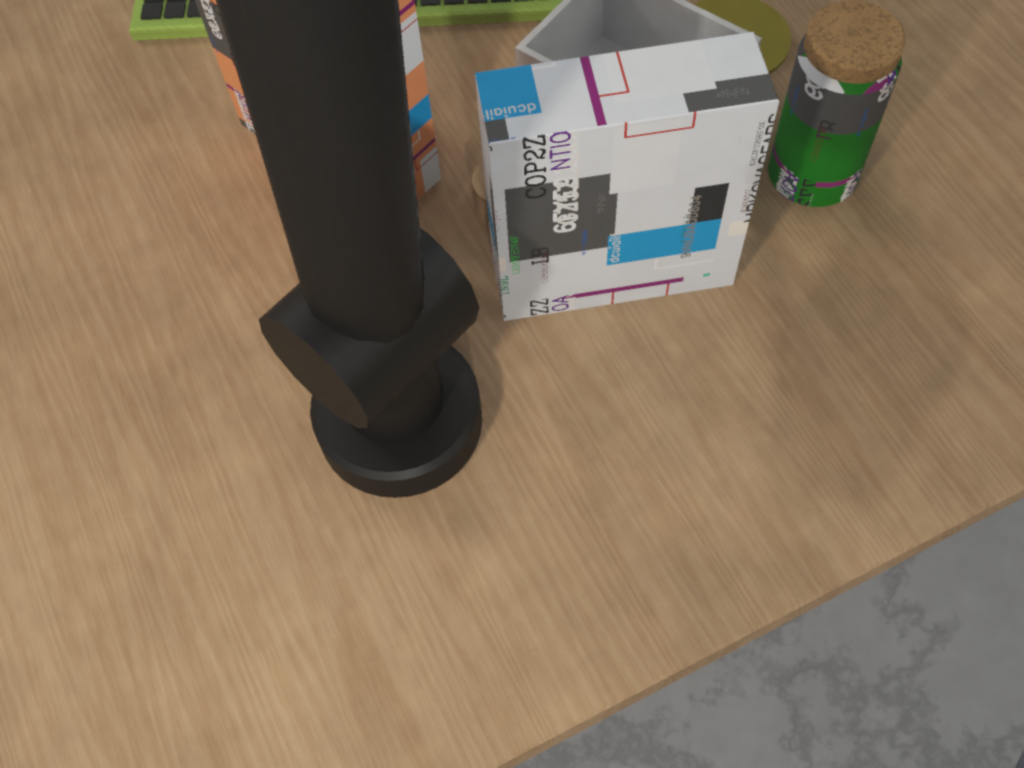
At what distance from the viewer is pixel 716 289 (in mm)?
753

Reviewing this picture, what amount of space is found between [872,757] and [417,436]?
0.882 meters

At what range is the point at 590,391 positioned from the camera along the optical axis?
718 mm

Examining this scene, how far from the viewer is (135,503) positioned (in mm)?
693

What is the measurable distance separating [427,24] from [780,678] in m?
0.887

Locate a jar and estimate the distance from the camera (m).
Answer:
(835, 102), 0.685 m

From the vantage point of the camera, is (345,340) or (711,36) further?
(711,36)

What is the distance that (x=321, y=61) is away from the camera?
1.212ft

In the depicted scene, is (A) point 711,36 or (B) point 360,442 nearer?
(B) point 360,442

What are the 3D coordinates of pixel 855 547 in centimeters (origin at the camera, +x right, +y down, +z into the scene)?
(20.9, 10.0, 66.0)

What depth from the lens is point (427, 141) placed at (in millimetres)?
764

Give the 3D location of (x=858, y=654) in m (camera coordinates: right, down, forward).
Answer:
(0.428, 0.334, 1.339)

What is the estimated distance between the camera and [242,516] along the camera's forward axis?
68.6 cm

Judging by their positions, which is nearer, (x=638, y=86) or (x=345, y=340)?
(x=345, y=340)

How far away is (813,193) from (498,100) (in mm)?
274

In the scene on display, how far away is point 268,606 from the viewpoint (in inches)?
25.86

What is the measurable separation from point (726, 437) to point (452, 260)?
0.232 metres

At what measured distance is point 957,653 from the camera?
52.54 inches
